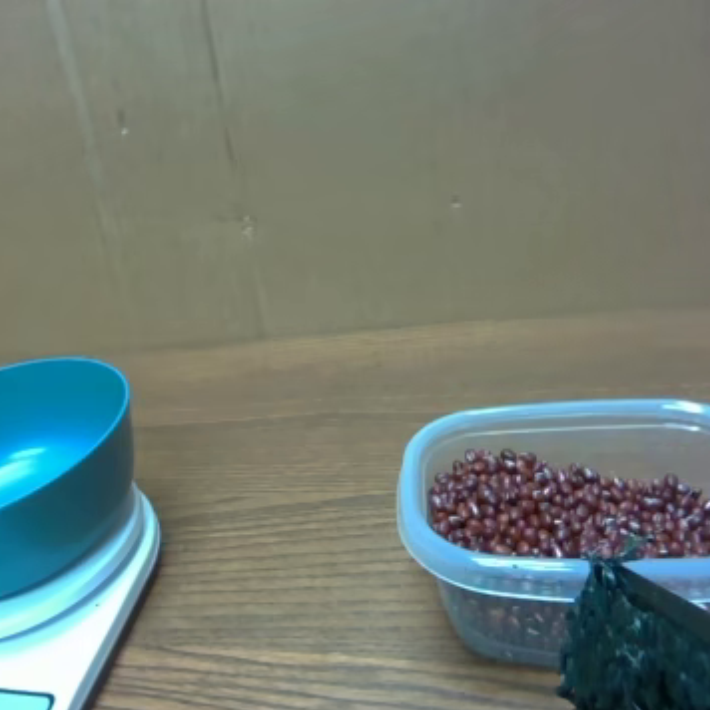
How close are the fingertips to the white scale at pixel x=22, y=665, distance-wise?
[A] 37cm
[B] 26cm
[B]
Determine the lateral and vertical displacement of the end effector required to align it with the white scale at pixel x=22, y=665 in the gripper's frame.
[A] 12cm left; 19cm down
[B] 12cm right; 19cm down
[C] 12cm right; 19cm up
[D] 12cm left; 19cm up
[A]
